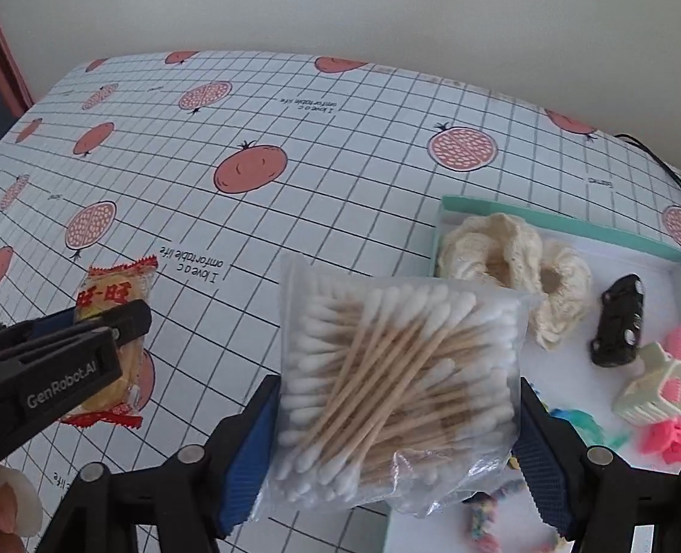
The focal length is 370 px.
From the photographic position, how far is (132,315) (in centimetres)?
16.3

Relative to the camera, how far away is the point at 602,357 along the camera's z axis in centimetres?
19.5

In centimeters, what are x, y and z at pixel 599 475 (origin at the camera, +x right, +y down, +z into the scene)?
(5.5, 4.4, 5.7)

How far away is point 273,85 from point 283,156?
5.56 inches

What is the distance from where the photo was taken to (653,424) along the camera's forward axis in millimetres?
167

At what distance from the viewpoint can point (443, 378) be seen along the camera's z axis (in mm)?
97

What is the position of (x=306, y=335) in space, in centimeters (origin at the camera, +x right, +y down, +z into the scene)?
(-1.0, 1.8, 11.1)

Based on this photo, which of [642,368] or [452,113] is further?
[452,113]

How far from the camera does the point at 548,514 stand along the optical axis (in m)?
0.065

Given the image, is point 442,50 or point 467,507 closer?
point 467,507

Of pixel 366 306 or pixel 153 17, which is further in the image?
pixel 153 17

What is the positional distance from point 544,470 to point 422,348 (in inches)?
1.88

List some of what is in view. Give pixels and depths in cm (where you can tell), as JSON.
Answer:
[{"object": "black toy car", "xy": [619, 321], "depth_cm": 19.3}, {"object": "cream crocheted scrunchie", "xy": [511, 261], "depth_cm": 19.8}, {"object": "pastel hair tie", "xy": [505, 538]}]

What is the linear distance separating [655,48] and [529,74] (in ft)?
0.592

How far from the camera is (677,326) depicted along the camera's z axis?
0.673ft

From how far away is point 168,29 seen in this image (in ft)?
1.773

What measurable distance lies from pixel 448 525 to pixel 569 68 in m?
0.498

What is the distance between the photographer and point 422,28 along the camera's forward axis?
0.400 metres
